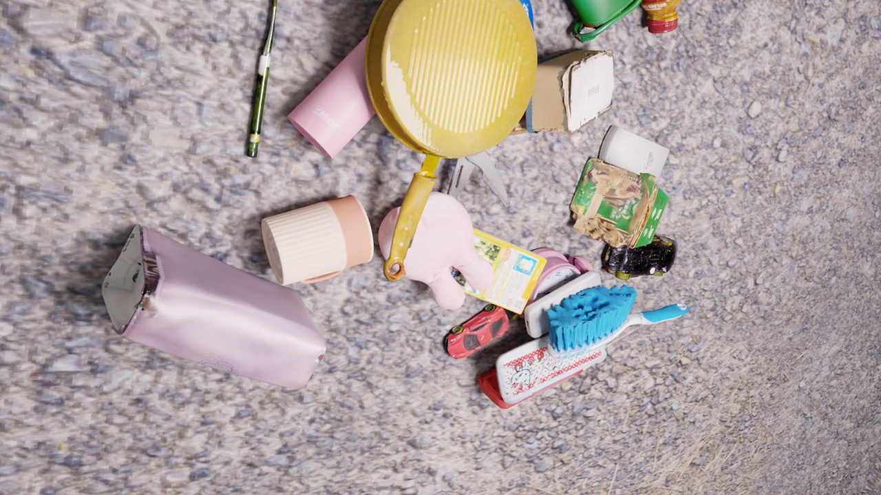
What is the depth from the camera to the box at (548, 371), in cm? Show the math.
Edge pixels: (492, 400), (604, 347)
True span across the line of sight ≈ 19.2 cm
Span in pixels = √((604 − 492)² + (400 − 347)²) = 124 px
Focal length ≈ 630 px
Depth = focal length × true span / span in pixels = 630 × 19.2 / 124 = 97.5 cm
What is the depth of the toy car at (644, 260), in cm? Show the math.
Edge pixels: (602, 262), (676, 254)
True span across the line of sight ≈ 12.6 cm
Span in pixels = √((676 − 602)² + (262 − 254)²) = 74 px
Depth = focal length × true span / span in pixels = 630 × 12.6 / 74 = 107.3 cm
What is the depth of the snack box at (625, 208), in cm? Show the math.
Edge pixels: (574, 191), (659, 222)
True span across the line of sight ≈ 13.7 cm
Span in pixels = √((659 − 574)² + (222 − 191)²) = 90 px
Depth = focal length × true span / span in pixels = 630 × 13.7 / 90 = 95.9 cm
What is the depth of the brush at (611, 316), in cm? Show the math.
Edge pixels: (552, 356), (686, 305)
True span across the line of sight ≈ 21.8 cm
Span in pixels = √((686 − 552)² + (356 − 305)²) = 143 px
Depth = focal length × true span / span in pixels = 630 × 21.8 / 143 = 96.0 cm
